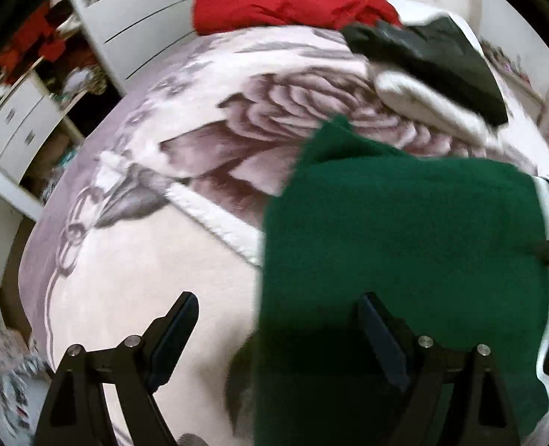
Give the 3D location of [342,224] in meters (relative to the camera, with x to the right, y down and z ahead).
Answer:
(0.049, 0.001, 0.160)

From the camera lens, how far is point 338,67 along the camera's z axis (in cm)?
41.0

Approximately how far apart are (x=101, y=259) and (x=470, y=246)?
0.415 meters

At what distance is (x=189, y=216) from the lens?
0.258 metres

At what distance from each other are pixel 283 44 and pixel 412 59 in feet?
1.384

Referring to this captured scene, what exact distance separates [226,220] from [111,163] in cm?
29.9

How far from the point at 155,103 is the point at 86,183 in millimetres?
250

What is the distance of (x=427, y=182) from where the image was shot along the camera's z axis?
15.6 centimetres

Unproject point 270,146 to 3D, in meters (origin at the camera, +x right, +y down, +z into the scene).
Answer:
(-0.006, -0.101, 0.294)

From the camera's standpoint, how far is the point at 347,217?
0.529 ft

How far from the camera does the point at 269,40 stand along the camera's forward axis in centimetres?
54.0

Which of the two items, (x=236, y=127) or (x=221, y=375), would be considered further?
(x=236, y=127)

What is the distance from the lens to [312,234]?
164 millimetres

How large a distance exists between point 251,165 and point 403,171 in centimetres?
18.0

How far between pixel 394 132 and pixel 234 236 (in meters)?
0.283

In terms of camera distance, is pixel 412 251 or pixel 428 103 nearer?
pixel 412 251

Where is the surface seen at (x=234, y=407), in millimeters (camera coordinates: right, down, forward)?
(-37, 169, 159)

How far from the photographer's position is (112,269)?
244 mm

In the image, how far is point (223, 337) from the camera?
19.2 centimetres

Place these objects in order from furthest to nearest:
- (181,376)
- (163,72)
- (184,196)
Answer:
(163,72) > (184,196) > (181,376)

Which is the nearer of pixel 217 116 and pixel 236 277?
pixel 236 277

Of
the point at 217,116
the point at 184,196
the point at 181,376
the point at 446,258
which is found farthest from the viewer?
the point at 217,116

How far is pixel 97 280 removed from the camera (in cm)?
24.1
